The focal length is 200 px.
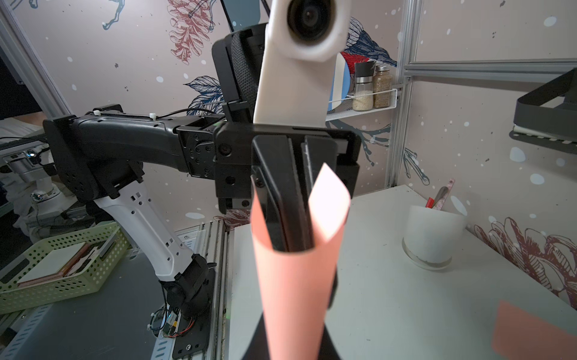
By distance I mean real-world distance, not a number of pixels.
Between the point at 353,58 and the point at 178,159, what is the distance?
63.1cm

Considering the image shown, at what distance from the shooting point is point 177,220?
0.76 metres

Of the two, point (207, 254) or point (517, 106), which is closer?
point (517, 106)

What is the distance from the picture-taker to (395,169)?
33.76 inches

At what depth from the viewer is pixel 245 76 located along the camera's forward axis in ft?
0.62

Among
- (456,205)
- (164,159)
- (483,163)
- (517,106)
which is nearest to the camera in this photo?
(164,159)

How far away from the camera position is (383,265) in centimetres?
54.3

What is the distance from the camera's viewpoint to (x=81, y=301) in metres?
0.56

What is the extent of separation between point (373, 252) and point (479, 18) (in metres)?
0.60

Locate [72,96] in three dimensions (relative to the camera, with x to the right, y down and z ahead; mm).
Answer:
(-574, -202, 533)

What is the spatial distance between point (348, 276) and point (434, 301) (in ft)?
0.61

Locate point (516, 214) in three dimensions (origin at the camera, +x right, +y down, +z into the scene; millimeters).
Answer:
(561, 85, 500)

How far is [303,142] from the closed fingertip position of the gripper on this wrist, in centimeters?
7.9

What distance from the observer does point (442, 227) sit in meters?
0.45

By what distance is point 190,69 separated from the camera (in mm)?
574

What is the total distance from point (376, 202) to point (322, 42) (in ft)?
2.46

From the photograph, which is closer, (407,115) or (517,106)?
(517,106)

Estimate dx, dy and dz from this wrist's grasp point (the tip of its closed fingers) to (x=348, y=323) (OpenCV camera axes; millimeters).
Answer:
(126, 243, 341)

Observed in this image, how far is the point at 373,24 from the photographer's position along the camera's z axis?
24.87 inches

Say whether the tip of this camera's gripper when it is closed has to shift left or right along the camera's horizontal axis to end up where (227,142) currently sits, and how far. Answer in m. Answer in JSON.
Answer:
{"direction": "left", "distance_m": 0.042}

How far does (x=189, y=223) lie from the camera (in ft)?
2.55

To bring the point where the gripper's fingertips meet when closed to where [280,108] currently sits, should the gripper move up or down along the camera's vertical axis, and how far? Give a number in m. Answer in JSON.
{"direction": "up", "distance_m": 0.096}

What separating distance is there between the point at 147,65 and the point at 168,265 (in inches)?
19.34

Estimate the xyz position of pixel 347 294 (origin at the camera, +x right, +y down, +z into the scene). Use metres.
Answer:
(0.141, 0.264, 0.492)

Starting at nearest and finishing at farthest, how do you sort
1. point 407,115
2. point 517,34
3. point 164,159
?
point 164,159
point 517,34
point 407,115

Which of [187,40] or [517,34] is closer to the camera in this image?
[517,34]

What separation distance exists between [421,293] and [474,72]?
510mm
